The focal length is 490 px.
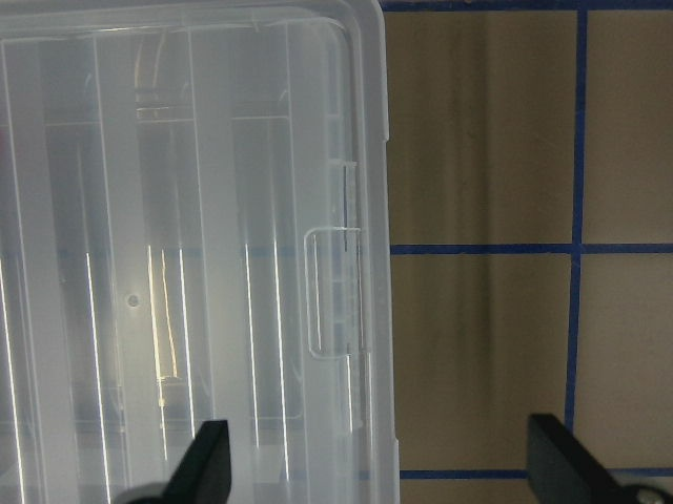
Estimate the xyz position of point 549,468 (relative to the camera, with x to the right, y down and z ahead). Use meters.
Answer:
(0.056, 0.058, 0.130)

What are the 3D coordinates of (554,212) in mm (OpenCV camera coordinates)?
(218, -40, 493)

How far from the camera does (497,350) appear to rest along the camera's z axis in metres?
0.507

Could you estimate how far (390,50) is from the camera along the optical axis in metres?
0.480

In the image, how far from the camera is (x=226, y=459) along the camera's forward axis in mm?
143

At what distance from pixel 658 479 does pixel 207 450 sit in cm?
57.7

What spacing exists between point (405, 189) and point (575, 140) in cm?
17.6

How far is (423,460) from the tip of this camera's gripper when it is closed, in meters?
0.403

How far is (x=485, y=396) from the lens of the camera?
0.512 meters

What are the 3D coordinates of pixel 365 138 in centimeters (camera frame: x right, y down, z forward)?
(1.7, -7.1, 30.3)

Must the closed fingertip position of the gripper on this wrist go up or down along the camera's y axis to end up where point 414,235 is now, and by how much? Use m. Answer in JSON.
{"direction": "up", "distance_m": 0.074}

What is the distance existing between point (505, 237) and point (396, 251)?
4.34 inches

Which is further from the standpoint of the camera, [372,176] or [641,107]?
[641,107]

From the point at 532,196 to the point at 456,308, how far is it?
0.136 meters

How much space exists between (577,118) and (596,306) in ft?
0.628

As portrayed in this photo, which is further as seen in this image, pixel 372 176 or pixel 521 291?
pixel 521 291

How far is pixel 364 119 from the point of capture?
0.301 m

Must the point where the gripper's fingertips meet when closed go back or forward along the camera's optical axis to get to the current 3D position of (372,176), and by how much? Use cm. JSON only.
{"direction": "forward", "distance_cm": 14.1}

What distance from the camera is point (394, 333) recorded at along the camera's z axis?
1.662 feet

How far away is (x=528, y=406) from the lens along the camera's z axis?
0.512 m

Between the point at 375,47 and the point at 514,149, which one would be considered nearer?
the point at 375,47

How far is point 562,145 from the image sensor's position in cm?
48.7

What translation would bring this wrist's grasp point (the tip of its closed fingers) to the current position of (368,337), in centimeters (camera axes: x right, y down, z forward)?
(0.8, 0.0, 16.7)

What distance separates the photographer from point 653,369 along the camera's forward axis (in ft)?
1.662

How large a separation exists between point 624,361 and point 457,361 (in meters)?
0.172
